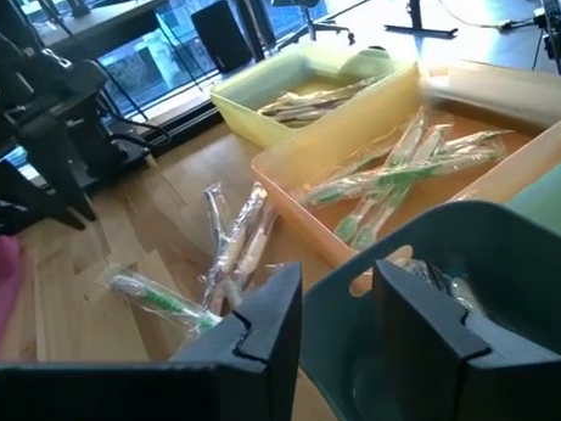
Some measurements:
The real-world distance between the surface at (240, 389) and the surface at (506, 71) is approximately 422 millimeters.
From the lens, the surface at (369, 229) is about 323 millimeters away.
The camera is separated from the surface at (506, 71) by 366 millimeters.
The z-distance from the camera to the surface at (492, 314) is 241 millimeters.
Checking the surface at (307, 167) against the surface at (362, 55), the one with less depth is the surface at (307, 167).
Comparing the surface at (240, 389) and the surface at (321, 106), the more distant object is the surface at (321, 106).
